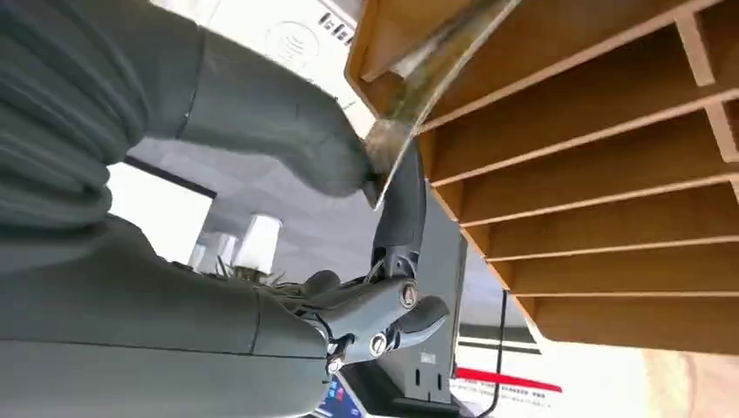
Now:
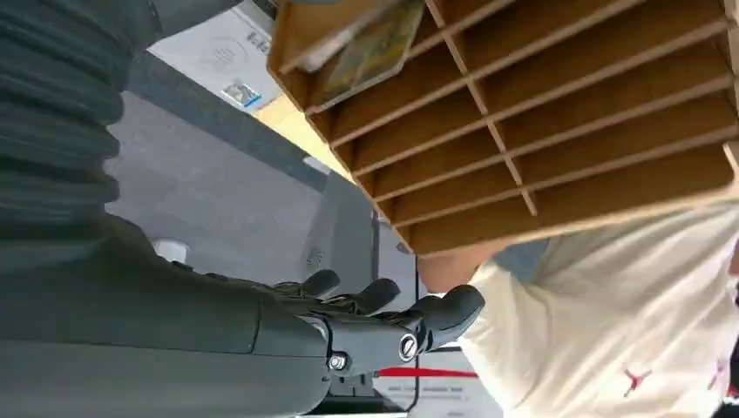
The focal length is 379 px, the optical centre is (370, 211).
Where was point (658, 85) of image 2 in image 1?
out of view
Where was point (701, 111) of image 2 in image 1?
out of view
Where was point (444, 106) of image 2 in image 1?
[630, 136]
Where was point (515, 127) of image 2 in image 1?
out of view
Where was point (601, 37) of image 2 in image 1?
out of view
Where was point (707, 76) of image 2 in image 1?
out of view
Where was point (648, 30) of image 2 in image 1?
out of view
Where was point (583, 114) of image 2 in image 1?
out of view
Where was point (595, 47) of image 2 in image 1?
out of view
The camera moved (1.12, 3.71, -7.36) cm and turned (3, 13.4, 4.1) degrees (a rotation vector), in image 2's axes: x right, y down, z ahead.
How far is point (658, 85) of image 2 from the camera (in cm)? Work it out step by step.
In image 1: out of view, so can't triangulate
Depth by eye ≈ 17.0 cm
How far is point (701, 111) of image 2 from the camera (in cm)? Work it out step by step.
In image 1: out of view, so can't triangulate
Depth by eye ≈ 17.5 cm
